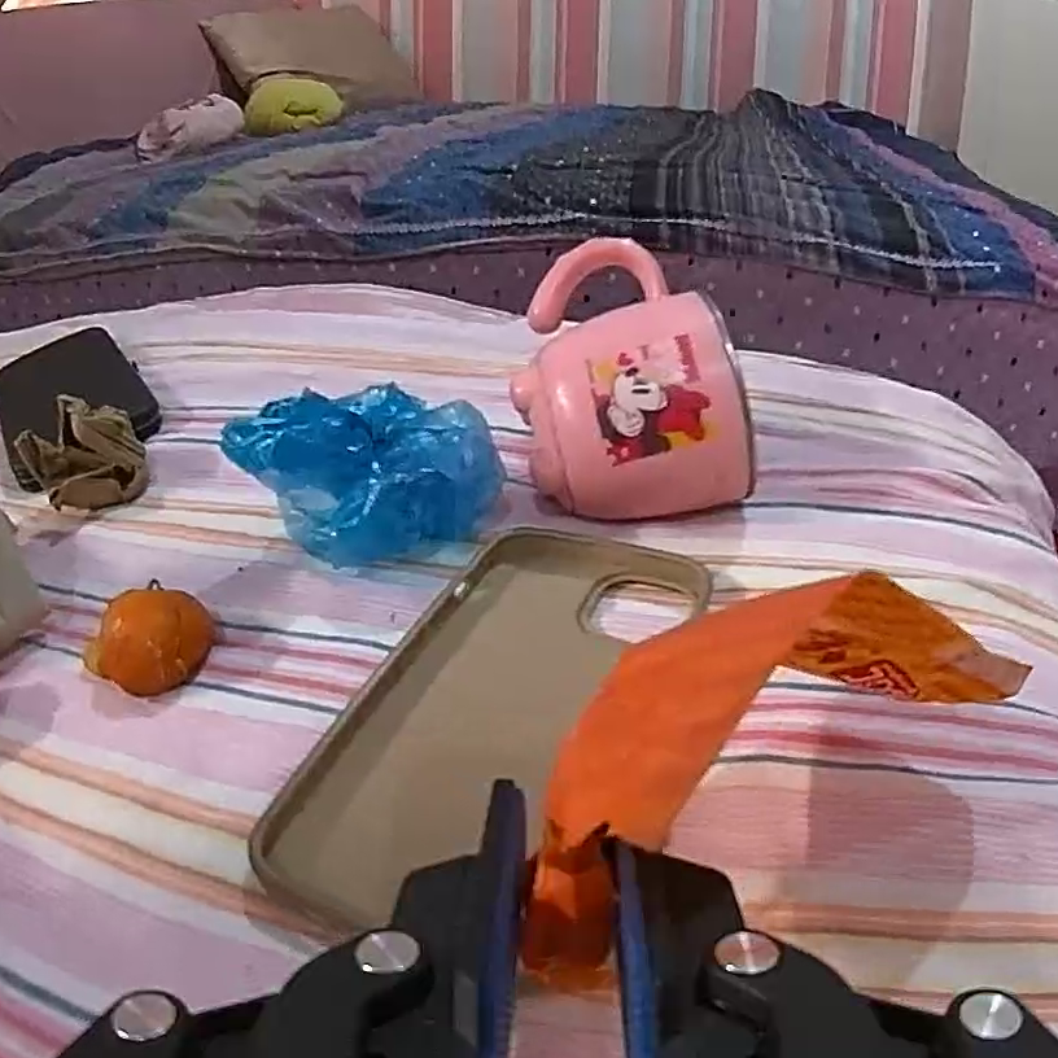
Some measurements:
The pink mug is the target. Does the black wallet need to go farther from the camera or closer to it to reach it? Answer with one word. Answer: Closer.
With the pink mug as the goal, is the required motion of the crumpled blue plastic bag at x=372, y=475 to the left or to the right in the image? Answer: Right.
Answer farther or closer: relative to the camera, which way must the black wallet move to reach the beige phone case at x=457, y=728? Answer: Closer.
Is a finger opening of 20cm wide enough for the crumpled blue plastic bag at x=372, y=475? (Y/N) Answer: Y.
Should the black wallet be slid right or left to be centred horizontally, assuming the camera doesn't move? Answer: Right.
